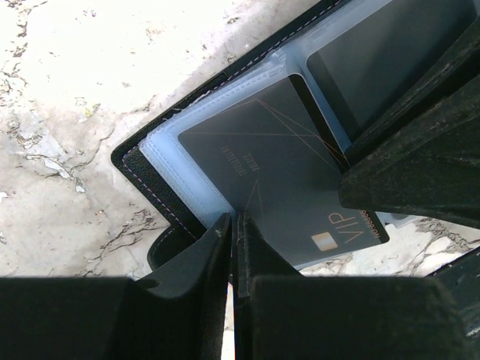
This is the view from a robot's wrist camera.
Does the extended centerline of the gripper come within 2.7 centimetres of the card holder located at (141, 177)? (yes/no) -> no
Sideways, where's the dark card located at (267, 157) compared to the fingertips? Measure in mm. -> right 14 millimetres
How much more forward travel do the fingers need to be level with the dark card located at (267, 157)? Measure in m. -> 0.012 metres
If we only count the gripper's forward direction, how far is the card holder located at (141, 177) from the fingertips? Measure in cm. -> 0.8 centimetres
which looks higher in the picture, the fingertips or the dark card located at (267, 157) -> the dark card located at (267, 157)
